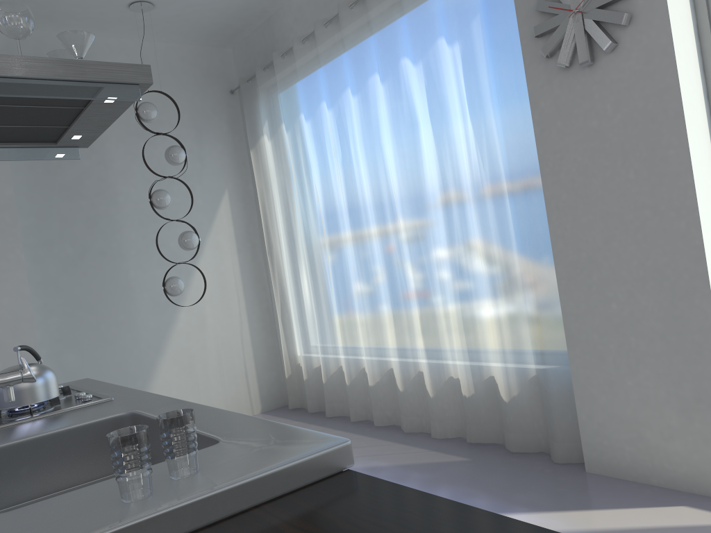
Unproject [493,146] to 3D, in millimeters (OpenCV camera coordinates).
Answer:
(798, -697, 3565)

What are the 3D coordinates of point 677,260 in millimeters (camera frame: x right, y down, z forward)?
(1418, -26, 2714)

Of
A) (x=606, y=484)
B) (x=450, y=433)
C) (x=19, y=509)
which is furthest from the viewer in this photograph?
(x=450, y=433)

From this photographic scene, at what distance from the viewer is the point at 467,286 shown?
151 inches

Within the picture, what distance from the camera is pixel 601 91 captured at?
2.89 meters

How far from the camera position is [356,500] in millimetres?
1075

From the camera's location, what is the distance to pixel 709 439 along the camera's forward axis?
270 centimetres

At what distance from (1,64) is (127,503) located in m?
1.57

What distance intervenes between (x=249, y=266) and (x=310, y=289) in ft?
2.82

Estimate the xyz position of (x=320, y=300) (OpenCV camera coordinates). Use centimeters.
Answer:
(-29, 29, 514)

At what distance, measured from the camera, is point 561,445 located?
3.36m

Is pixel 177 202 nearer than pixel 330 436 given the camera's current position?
No

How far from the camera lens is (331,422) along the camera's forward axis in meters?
5.07

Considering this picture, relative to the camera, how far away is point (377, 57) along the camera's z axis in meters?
4.15

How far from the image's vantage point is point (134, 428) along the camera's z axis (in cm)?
114

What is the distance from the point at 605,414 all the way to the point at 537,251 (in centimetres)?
90

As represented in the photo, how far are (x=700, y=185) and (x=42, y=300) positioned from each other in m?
4.51

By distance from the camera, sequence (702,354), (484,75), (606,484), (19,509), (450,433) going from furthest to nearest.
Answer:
1. (450,433)
2. (484,75)
3. (606,484)
4. (702,354)
5. (19,509)

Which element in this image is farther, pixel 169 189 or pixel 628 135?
pixel 169 189

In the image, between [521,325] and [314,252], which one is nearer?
[521,325]

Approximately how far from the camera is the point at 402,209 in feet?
13.6

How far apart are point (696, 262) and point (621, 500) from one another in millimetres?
1132

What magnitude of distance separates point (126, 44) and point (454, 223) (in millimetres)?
3454
